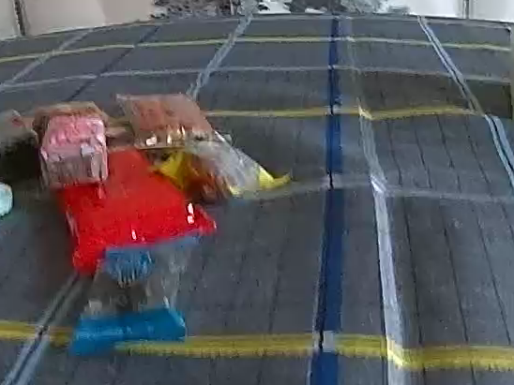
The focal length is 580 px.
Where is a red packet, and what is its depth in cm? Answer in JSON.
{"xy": [131, 207], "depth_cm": 25.7}
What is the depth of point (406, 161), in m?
0.292
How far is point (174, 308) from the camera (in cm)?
20.1
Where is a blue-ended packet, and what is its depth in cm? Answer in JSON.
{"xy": [131, 305], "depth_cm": 20.1}
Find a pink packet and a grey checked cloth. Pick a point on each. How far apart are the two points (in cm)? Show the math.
Pink packet: at (75, 151), depth ≈ 27.5 cm
Grey checked cloth: at (497, 310), depth ≈ 19.1 cm
Gap across the image ≈ 18.5 cm
Depth gap = 27.5 - 19.1 = 8.4 cm
Total distance = √(gap across the image² + depth gap²) = √(18.5² + 8.4²) = 20.3 cm
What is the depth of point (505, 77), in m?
0.415
